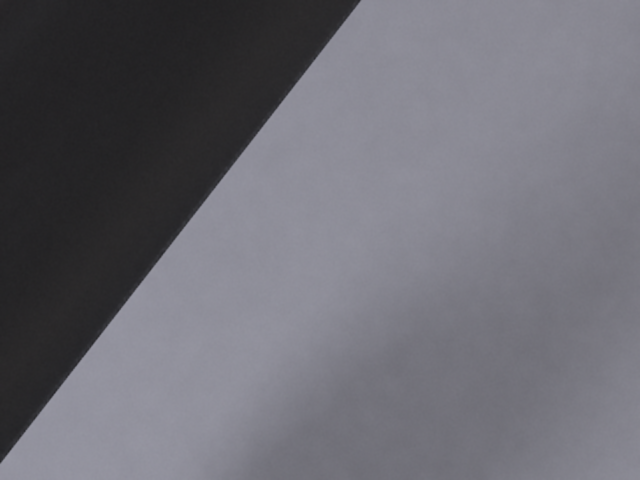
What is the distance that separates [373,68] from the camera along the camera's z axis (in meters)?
0.988

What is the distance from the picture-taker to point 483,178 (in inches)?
38.08

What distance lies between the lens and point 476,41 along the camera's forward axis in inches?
39.09

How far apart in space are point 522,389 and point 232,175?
0.557ft

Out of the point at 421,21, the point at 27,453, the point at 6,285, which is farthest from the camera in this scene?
the point at 421,21

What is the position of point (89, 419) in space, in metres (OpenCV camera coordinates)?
(-0.104, 0.081, 0.925)

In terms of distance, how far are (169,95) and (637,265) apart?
54.7 centimetres

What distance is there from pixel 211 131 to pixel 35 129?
44 mm

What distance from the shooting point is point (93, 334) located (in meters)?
0.433

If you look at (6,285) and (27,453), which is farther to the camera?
(27,453)

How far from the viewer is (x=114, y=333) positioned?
93.9 centimetres

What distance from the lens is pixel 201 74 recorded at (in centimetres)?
44.3

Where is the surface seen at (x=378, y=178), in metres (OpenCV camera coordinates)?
(0.028, -0.029, 0.967)

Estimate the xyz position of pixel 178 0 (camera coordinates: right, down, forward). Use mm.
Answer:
(-31, -52, 443)

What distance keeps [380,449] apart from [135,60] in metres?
0.507

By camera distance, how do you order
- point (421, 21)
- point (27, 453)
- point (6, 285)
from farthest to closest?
point (421, 21), point (27, 453), point (6, 285)

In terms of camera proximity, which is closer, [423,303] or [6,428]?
[6,428]

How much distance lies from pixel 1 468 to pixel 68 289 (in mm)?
513

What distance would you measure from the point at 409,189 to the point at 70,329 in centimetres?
55.1

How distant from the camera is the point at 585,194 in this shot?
96.4 cm

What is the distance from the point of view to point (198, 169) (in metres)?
0.448

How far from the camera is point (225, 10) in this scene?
448mm
